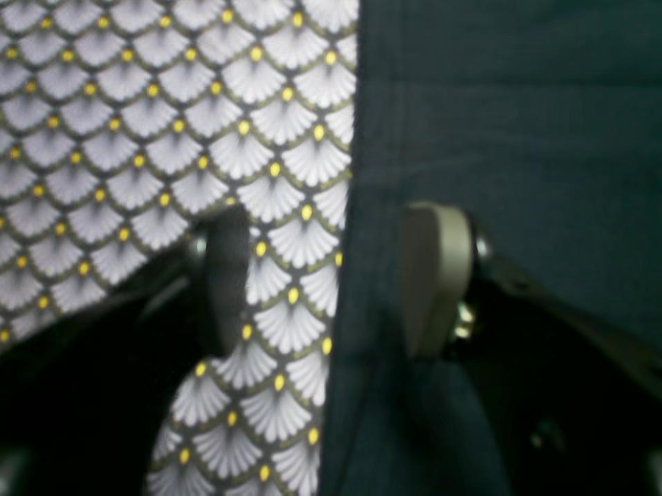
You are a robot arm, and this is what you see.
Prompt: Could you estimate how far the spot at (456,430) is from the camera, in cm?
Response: 15.5

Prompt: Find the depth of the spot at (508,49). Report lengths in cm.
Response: 17.4

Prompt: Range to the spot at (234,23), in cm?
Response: 19.9

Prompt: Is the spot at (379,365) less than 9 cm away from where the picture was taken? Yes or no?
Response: No.

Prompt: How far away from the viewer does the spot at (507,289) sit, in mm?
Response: 77

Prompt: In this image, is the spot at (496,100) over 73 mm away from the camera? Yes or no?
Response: Yes.

